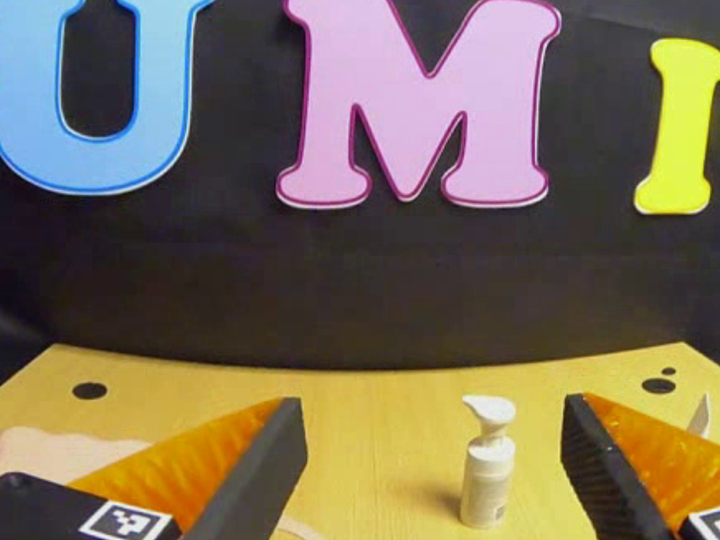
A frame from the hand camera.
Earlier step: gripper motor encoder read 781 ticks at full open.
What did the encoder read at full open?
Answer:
781 ticks
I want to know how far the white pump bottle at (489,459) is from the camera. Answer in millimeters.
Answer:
458 millimeters
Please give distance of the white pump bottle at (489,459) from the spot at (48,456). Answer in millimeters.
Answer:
535 millimeters
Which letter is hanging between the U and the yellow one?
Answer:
The pink M
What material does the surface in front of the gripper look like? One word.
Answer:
Wood
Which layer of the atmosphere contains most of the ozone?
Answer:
The stratosphere
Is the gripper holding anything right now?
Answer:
No, nothing between the jaws
